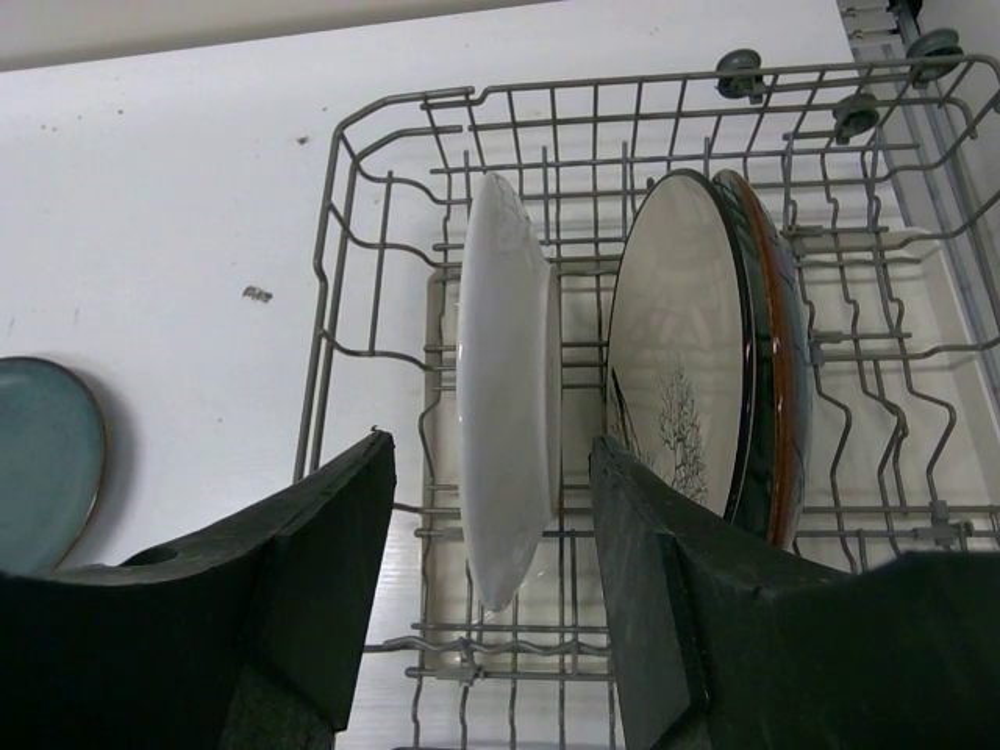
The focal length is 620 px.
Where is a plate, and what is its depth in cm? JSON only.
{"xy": [508, 383], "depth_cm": 23.3}
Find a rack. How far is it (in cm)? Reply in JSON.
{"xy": [900, 303], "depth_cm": 41.8}
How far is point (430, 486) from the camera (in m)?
0.411
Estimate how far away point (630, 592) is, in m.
0.099
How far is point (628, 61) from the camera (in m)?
0.589
